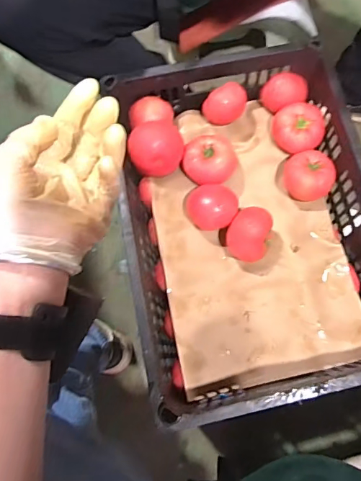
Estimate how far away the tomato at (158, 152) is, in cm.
66.6
